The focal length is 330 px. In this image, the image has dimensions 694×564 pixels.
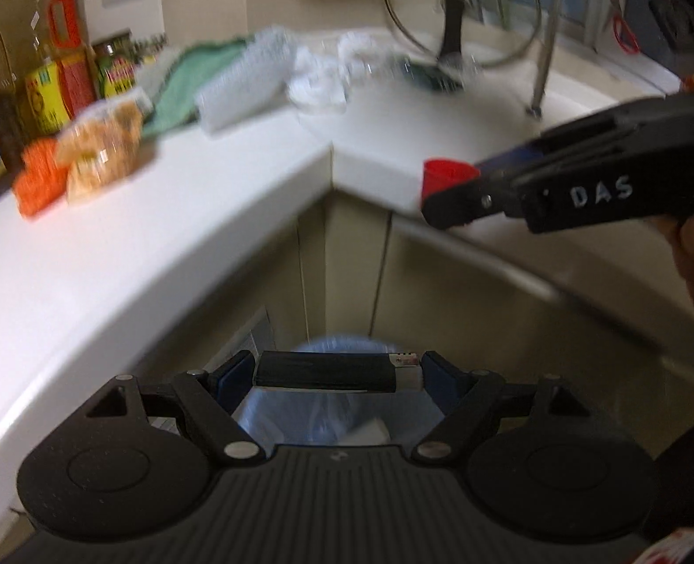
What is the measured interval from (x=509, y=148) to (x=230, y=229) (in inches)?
10.28

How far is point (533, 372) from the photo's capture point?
301mm

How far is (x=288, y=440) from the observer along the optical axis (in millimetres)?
425

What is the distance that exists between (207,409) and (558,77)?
31.10 inches

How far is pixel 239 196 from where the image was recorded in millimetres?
191

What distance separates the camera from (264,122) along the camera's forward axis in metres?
0.276

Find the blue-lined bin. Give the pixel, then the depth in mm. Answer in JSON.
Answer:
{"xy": [333, 420], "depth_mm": 498}

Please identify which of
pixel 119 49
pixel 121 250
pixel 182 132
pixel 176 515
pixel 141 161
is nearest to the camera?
pixel 176 515

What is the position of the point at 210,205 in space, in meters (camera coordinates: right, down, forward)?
(-0.083, -0.047, 0.186)

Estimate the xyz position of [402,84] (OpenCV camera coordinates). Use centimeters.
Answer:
(7.8, -27.2, 39.2)

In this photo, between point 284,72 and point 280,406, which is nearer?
point 284,72

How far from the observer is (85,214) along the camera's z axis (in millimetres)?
181

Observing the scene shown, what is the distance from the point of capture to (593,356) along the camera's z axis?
0.241 meters

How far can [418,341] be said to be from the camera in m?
0.384

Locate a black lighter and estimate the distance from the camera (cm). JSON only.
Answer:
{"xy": [325, 374], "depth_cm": 14.1}

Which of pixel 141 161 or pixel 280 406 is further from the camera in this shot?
pixel 280 406

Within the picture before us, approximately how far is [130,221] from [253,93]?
0.164m

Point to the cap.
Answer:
(449, 176)

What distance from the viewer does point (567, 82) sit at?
0.483 meters

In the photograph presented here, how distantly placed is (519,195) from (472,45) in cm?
71.1
